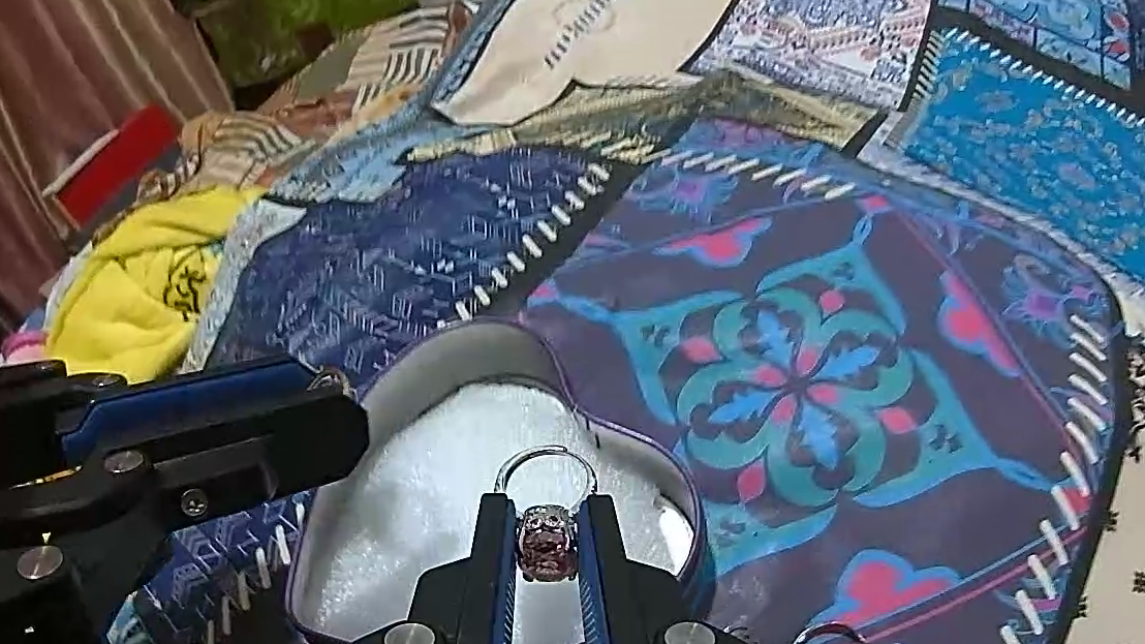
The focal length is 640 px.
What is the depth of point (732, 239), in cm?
21.2
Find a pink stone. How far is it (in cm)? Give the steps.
Position in the image: (549, 544)
Endpoints: (547, 504), (547, 582)
Apparent span = 582 − 504 = 78 px
Actual span ≈ 1.5 cm
Depth = focal length × actual span / apparent span = 640 × 1.5 / 78 = 12.3 cm
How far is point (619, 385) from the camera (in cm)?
19.3
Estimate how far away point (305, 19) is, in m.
1.311
